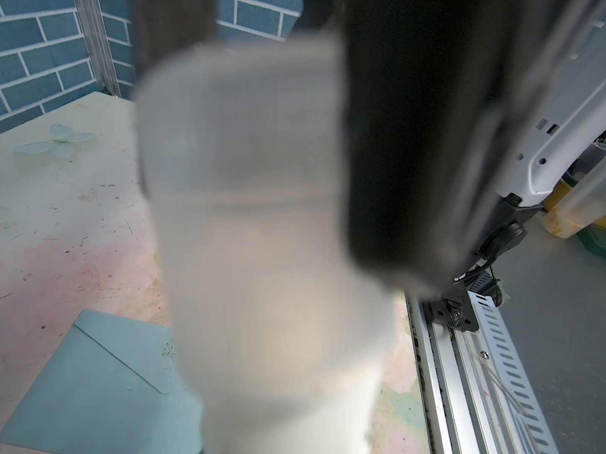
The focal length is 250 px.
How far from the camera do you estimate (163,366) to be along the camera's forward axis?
0.231 m

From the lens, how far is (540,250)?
0.562 m

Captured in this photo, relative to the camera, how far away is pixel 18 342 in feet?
0.686

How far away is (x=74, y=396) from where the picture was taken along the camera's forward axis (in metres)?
0.194

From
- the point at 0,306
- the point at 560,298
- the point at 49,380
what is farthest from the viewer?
the point at 560,298

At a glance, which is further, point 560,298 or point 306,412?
point 560,298

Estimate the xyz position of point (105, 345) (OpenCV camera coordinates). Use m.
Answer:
(-0.201, 0.112, 0.228)

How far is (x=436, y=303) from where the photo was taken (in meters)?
0.384

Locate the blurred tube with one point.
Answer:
[266,275]

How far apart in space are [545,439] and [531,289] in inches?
9.40

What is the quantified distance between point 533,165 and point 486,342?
0.217 m

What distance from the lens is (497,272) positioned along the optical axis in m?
0.479

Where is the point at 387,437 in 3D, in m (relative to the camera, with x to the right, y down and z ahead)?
(0.084, 0.199, 0.253)

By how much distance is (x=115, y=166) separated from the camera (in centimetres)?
41.5

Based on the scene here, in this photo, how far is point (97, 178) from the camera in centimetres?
38.5

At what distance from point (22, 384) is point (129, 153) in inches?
14.64

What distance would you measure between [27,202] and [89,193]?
74 mm

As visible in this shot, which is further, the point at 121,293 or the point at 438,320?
the point at 438,320
